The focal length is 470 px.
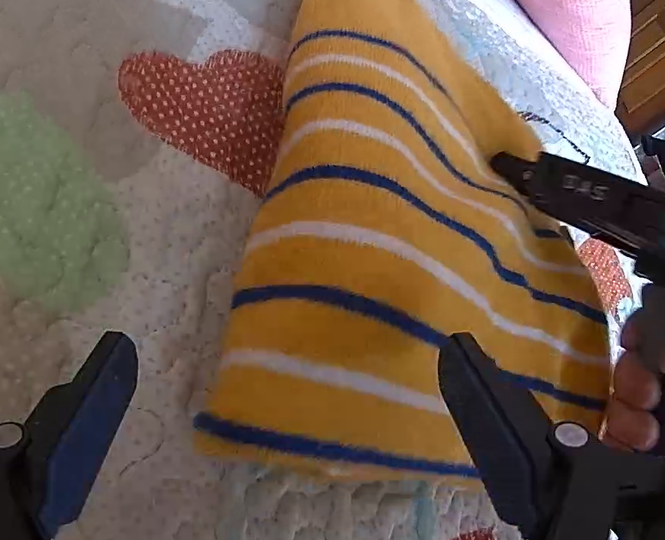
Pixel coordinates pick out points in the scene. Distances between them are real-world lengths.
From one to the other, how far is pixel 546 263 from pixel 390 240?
0.096 m

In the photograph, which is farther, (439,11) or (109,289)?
(439,11)

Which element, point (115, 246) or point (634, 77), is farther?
point (634, 77)

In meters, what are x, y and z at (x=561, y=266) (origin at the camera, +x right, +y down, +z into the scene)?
(0.107, 0.001, 0.202)

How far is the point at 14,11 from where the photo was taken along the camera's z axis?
154mm

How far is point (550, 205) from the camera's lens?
0.604 ft

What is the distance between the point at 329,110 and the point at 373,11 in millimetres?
80

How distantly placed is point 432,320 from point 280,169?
0.232 feet

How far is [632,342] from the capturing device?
178 millimetres

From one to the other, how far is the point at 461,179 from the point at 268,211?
8.3 centimetres

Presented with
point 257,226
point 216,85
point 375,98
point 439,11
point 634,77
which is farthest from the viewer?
point 634,77

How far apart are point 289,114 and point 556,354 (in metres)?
0.152

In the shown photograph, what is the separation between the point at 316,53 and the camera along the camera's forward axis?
17.7cm

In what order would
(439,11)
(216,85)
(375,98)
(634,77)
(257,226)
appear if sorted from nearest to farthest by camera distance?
(257,226), (375,98), (216,85), (439,11), (634,77)

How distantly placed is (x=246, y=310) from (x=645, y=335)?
0.164 m

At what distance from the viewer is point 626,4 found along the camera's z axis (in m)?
0.483

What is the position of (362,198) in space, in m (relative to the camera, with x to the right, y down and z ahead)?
(0.009, -0.022, 0.145)

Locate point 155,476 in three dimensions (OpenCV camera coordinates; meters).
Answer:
(-0.054, 0.067, 0.131)

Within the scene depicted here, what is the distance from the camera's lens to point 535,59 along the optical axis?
51.5 centimetres

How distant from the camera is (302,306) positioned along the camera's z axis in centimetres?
13.0

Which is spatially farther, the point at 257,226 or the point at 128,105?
the point at 128,105

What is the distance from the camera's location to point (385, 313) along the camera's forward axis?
0.453 feet

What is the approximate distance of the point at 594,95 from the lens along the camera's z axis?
2.053 feet
